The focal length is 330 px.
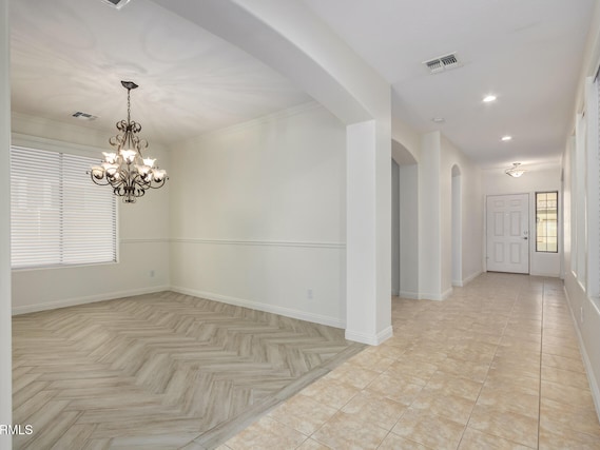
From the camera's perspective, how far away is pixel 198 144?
19.0 feet

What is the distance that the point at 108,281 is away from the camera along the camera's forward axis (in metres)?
5.53

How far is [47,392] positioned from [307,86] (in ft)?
10.3

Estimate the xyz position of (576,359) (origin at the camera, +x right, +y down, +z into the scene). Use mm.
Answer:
(2485, 1215, 3001)

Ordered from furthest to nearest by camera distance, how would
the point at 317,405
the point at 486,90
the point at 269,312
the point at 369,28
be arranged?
the point at 269,312, the point at 486,90, the point at 369,28, the point at 317,405

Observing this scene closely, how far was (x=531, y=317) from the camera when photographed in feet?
14.5

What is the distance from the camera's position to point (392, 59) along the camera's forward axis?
3.12 meters

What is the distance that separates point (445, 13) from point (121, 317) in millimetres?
4950

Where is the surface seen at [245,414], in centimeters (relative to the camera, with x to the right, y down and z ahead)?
(-36, 124, 215)

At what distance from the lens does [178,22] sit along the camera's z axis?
101 inches

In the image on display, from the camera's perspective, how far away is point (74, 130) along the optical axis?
204 inches

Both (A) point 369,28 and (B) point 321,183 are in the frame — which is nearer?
(A) point 369,28

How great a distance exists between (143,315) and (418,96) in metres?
4.59

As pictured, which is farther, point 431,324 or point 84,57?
point 431,324

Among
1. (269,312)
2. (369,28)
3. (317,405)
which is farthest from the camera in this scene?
(269,312)

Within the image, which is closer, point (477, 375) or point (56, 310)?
point (477, 375)

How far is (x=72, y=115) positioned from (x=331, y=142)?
12.4ft

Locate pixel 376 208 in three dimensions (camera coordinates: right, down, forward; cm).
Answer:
(78, -17, 336)

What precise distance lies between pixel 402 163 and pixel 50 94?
5.08 metres

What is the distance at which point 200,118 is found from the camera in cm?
485

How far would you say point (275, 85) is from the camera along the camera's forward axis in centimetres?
374

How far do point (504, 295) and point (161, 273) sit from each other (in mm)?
6244

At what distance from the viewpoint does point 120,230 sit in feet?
18.8
